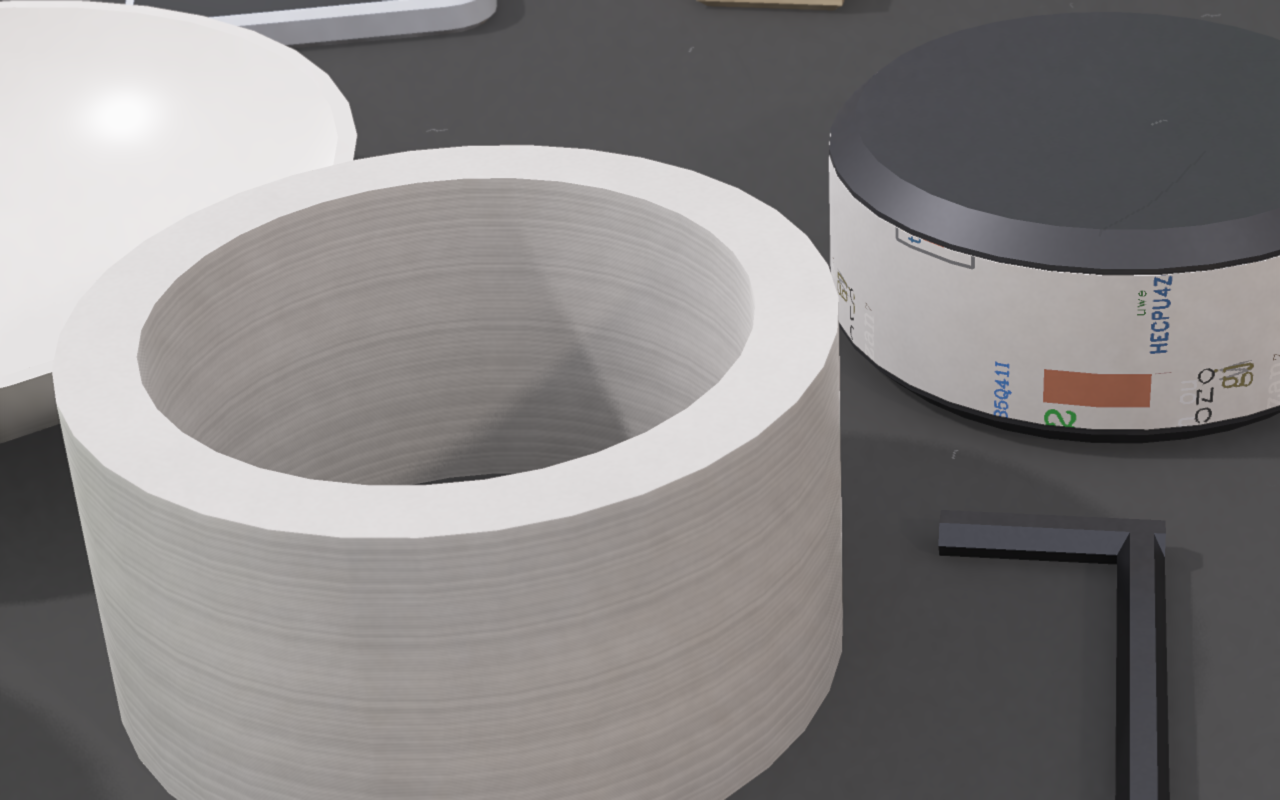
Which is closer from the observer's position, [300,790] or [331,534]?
[331,534]

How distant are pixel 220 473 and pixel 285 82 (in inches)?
6.23

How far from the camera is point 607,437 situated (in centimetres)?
35.7

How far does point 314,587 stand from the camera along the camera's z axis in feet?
0.89

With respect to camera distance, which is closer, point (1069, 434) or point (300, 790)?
point (300, 790)

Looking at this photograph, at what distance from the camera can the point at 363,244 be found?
0.34 meters

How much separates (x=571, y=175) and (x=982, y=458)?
74mm

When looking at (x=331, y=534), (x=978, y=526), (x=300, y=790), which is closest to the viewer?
(x=331, y=534)

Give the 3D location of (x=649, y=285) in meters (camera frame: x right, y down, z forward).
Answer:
(0.001, -0.016, 0.339)

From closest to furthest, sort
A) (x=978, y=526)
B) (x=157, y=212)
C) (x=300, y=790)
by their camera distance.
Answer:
(x=300, y=790), (x=978, y=526), (x=157, y=212)

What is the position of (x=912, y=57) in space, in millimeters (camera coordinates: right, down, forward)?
(43, -55, 399)

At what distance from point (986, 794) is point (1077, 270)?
8.2 cm

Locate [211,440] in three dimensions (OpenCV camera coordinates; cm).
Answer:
(-5.7, 0.5, 33.5)

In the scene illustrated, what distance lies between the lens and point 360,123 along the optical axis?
0.47 metres

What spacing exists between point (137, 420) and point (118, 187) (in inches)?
6.15

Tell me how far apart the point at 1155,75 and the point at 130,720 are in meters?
0.19

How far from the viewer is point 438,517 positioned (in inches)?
10.63

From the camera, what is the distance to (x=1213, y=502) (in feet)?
1.15

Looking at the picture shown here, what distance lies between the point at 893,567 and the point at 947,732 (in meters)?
0.04

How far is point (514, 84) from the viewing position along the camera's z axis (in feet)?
1.59

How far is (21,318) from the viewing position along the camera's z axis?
1.329 ft

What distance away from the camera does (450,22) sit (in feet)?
1.65
